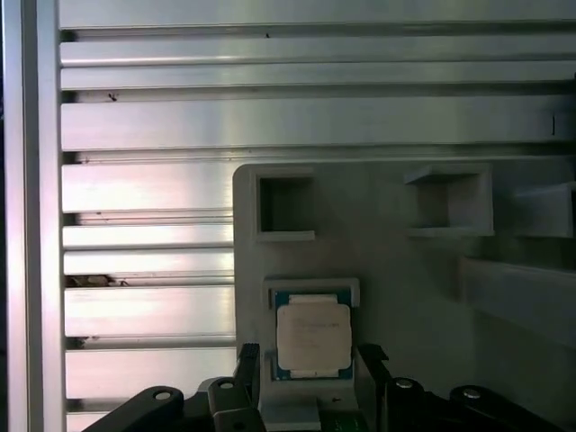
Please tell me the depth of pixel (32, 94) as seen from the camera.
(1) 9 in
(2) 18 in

(1) 9 in

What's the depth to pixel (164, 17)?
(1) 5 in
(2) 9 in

(2) 9 in

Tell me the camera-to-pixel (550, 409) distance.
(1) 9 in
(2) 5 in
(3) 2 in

(1) 9 in

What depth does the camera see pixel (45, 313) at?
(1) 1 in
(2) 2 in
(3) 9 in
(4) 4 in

(3) 9 in

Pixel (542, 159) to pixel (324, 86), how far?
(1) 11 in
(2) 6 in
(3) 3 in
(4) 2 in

(2) 6 in

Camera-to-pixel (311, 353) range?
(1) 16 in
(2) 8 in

(2) 8 in

